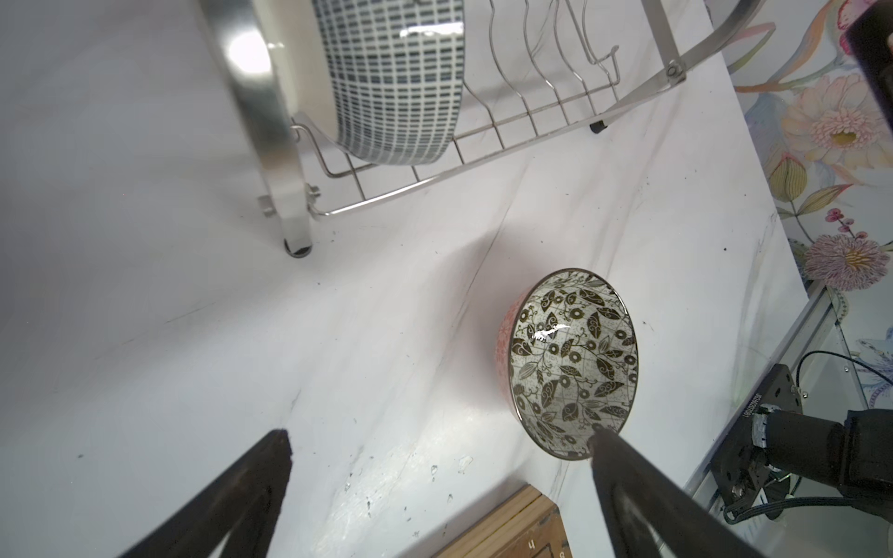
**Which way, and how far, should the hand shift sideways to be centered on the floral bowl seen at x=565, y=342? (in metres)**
Roughly 0.108 metres to the right.

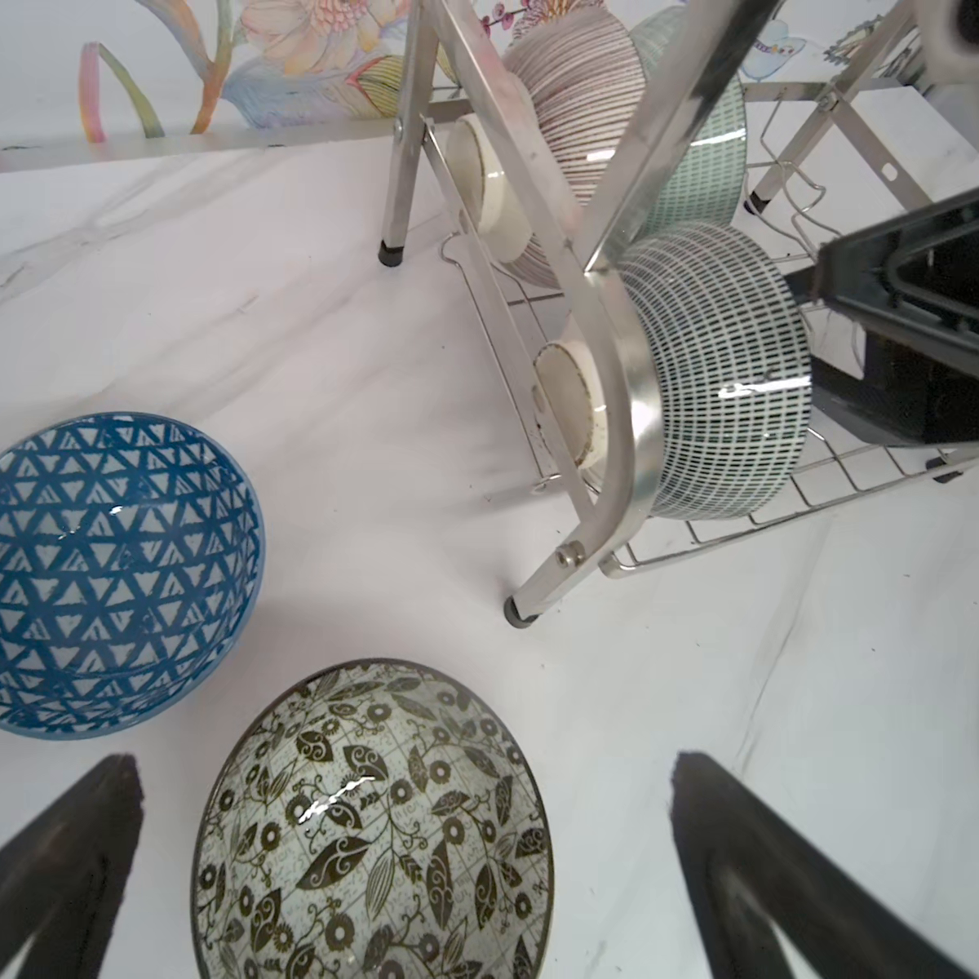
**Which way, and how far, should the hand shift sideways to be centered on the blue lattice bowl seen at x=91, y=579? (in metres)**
Roughly 0.139 metres to the left.

